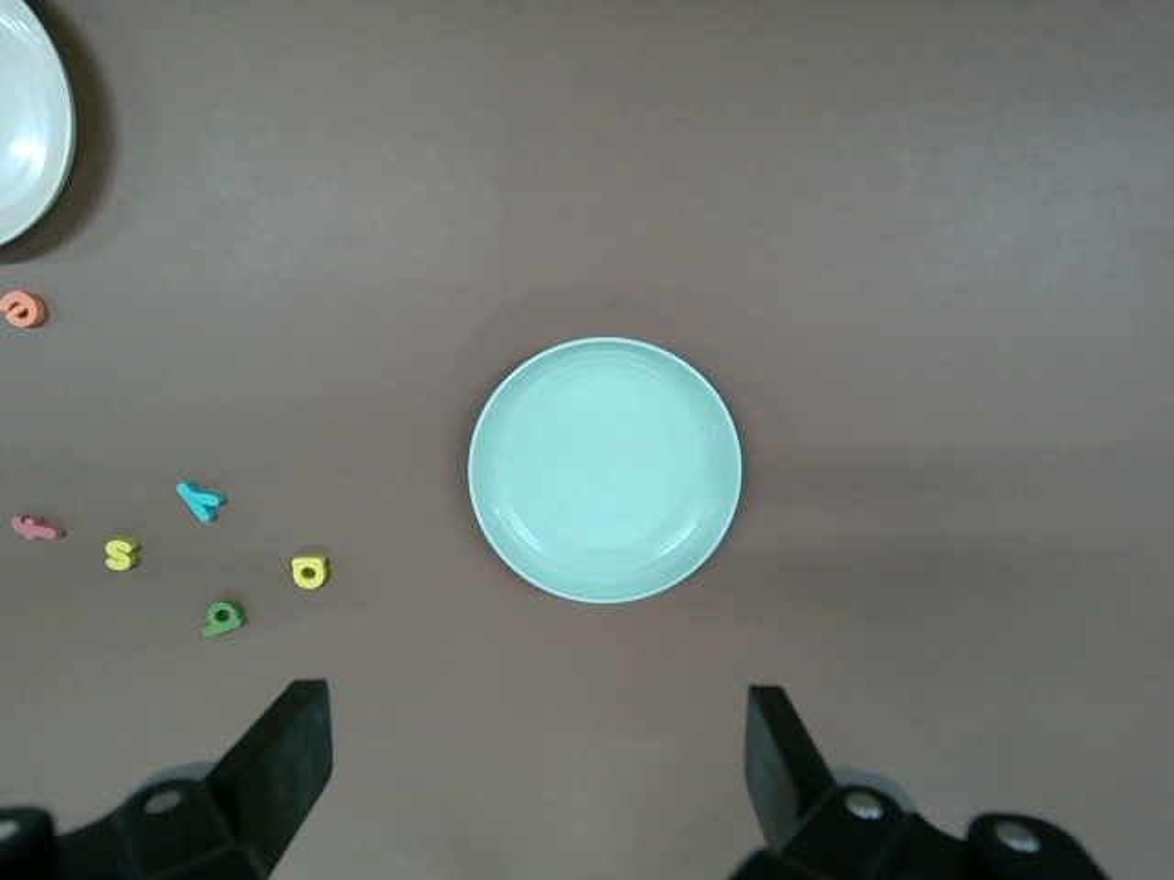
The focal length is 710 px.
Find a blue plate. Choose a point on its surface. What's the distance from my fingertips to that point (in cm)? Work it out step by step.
Where the fingertips would meet: at (544, 701), depth ≈ 16.4 cm
Blue plate: at (606, 457), depth ≈ 53.4 cm
Forward = object depth − fingertip depth = 53.4 − 16.4 = 37.0 cm
Right of the fingertips ≈ 2.2 cm
Down from the fingertips ≈ -4.9 cm
Distance = √(forward² + right² + down²) = √(37.0² + 2.2² + (-4.9)²) = 37.4 cm
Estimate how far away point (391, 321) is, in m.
0.52
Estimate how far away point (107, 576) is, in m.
0.56
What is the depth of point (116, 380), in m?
0.53
